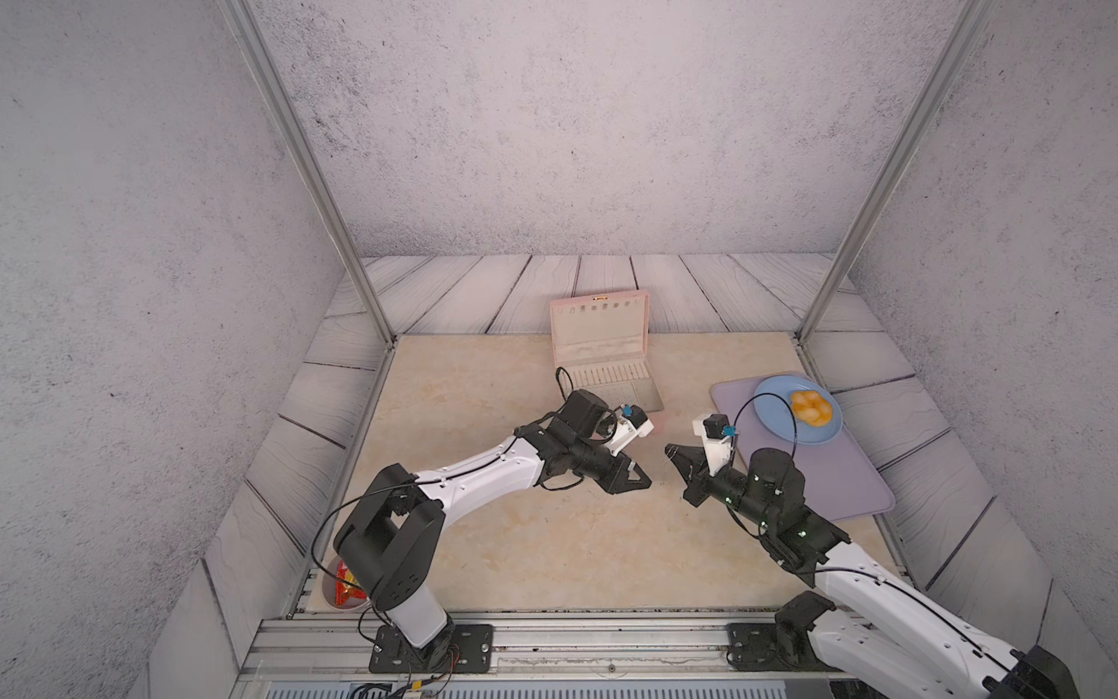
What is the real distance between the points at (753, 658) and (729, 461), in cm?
32.9
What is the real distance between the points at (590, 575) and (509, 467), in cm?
38.6
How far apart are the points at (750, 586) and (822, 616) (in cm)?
18.3
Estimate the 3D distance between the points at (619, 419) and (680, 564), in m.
0.325
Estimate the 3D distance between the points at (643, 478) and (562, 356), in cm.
40.0
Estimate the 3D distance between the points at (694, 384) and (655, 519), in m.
0.378
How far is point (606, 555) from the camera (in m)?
0.850
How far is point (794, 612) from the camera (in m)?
0.665
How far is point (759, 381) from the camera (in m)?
1.097
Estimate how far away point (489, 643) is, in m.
0.747
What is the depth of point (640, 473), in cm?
75.8
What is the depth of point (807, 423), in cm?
102.7
